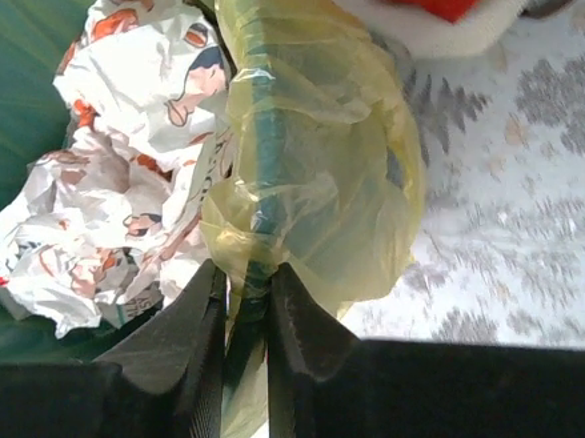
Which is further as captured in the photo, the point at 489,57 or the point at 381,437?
the point at 489,57

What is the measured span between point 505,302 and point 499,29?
0.676 feet

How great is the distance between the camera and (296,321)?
0.317ft

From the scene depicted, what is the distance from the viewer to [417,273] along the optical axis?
428 mm

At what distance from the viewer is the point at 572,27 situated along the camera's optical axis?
1.306 feet

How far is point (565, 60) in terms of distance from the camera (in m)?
0.399

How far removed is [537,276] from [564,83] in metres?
0.145

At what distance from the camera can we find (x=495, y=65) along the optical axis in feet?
1.364

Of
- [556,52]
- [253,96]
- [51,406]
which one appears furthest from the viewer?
[556,52]

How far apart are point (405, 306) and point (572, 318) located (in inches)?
4.57

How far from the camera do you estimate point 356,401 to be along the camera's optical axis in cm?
3.9

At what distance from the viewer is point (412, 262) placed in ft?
1.409

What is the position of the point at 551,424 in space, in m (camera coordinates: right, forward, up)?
(0.016, 0.033, -0.012)

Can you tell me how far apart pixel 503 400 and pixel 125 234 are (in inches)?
8.36

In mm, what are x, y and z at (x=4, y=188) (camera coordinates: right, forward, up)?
(-164, 279, 17)

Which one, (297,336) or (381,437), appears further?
(297,336)

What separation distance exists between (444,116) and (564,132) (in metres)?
0.086

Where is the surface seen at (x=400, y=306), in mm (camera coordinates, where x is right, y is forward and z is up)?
(86, 431, -71)

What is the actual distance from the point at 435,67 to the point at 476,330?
0.212m

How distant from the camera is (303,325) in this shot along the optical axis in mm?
94

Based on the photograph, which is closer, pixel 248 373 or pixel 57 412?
pixel 57 412

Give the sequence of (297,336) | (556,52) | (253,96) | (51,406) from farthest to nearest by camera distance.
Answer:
(556,52), (253,96), (297,336), (51,406)

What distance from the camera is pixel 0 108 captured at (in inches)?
10.29
